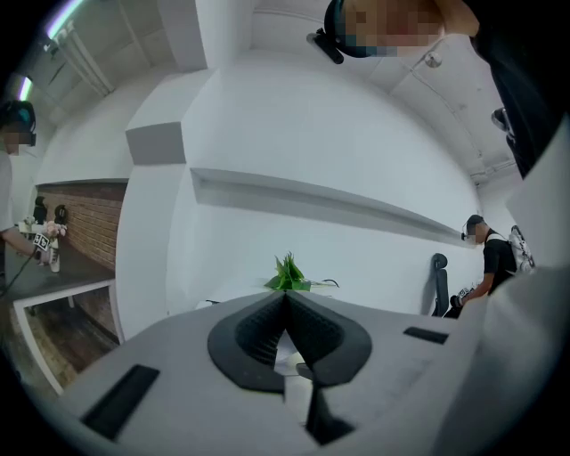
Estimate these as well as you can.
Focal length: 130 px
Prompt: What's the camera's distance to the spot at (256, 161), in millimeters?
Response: 619 millimeters.

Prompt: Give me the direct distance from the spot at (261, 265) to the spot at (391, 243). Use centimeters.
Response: 96 centimeters.

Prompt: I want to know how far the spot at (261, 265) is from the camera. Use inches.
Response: 28 inches.

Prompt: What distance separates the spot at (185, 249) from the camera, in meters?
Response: 0.63 meters.

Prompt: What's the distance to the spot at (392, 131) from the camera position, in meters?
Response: 0.85 meters.

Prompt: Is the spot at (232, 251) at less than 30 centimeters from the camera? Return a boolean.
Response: False

